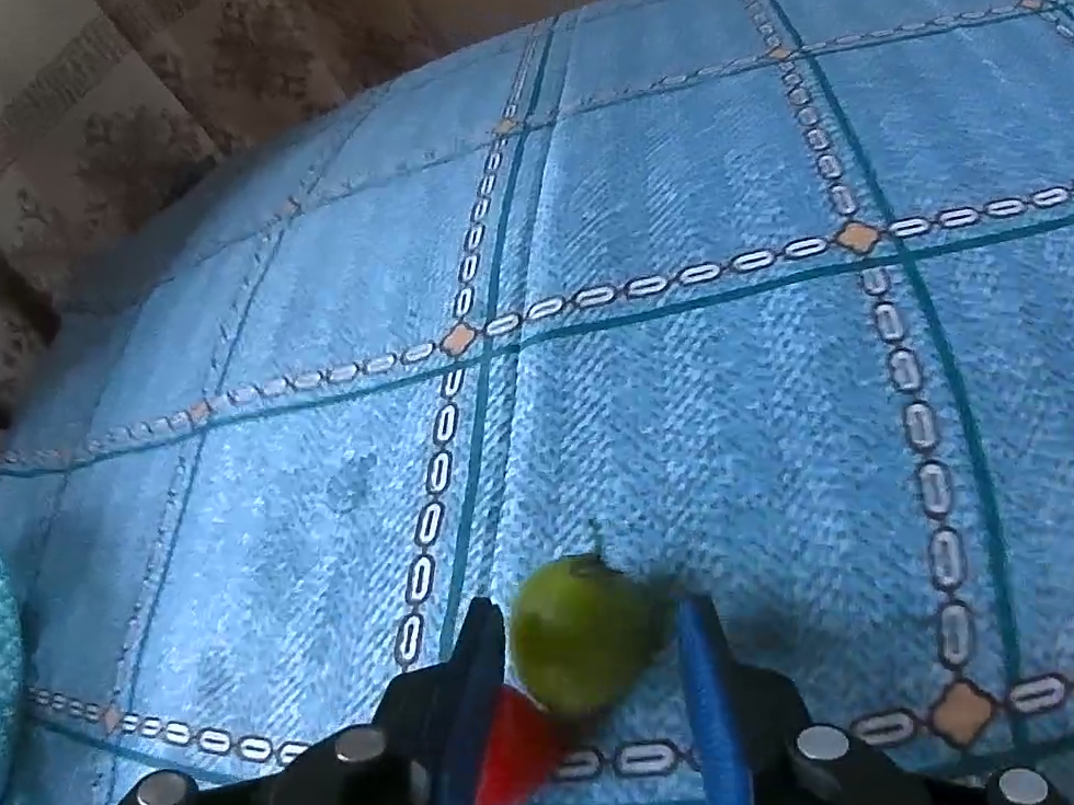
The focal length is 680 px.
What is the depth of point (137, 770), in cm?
16.1
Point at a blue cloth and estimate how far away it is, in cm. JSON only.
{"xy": [995, 307], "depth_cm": 14.6}
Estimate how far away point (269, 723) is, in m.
0.159
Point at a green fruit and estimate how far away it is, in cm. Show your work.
Location: (582, 629)
Edges: (530, 694), (625, 574)
Size in the image = √((625 - 530)² + (694 - 574)²) = 153 px
True size ≈ 3.0 cm
Distance = focal length × true size / size in the image = 680 × 3.0 / 153 = 13.3 cm
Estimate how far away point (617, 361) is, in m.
0.184
